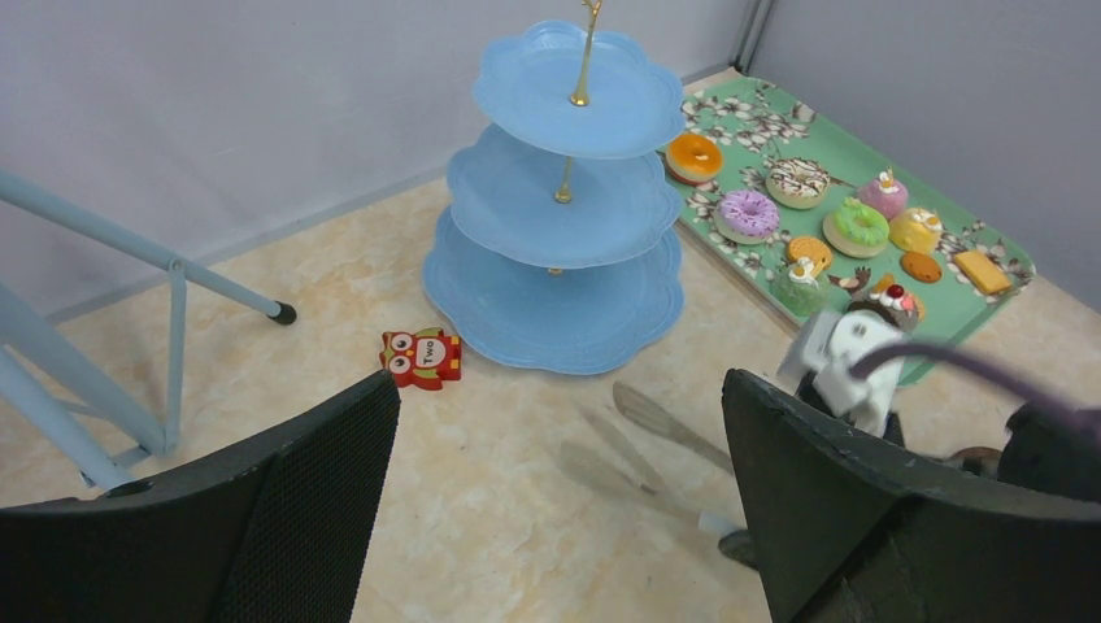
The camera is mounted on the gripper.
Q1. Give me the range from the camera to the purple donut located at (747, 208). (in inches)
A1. I'd estimate 24.3 in.

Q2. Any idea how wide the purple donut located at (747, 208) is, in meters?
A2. Around 0.063 m across.

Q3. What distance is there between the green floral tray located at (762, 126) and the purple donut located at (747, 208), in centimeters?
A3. Somewhere around 21.1 cm.

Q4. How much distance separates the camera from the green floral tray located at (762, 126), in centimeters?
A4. 76.0 cm, roughly.

